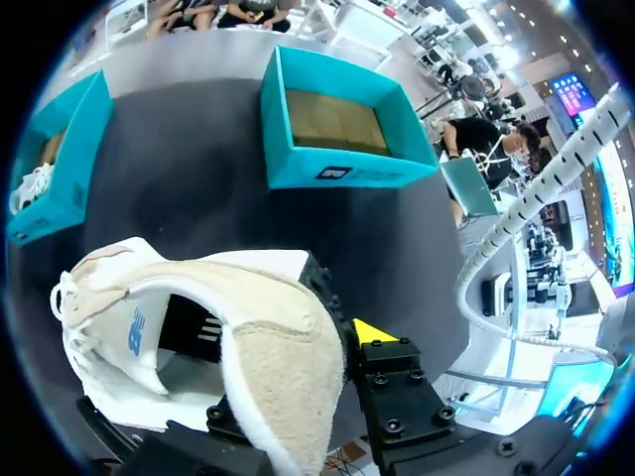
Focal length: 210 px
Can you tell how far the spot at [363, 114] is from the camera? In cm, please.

Roughly 53.7 cm

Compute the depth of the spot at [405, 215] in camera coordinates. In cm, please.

Roughly 55.2 cm

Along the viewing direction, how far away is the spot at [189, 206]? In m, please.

Roughly 0.300 m

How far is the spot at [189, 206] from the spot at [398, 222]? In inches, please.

Roughly 19.2 in

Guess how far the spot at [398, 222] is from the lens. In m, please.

Roughly 0.534 m

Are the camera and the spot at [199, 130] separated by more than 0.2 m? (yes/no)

Yes

